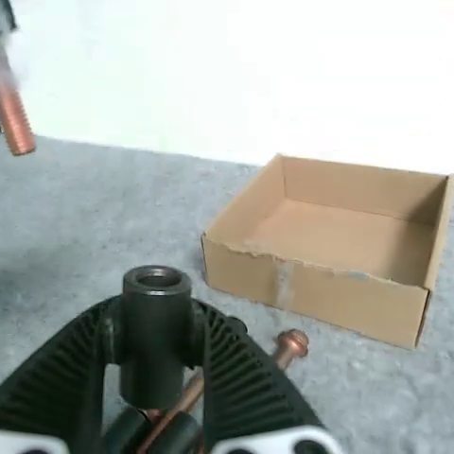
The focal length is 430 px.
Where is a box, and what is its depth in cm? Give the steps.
Location: (318, 284)
Endpoints: (229, 204), (439, 264)
Apparent size = √((439 − 229)² + (264 − 204)²) = 218 px
Real size ≈ 15.2 cm
Depth = focal length × real size / apparent size = 430 × 15.2 / 218 = 30.0 cm
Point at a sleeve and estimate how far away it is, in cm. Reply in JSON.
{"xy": [155, 312], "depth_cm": 10.8}
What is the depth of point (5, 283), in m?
0.385
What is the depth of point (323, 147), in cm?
46.9
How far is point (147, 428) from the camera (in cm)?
24.2
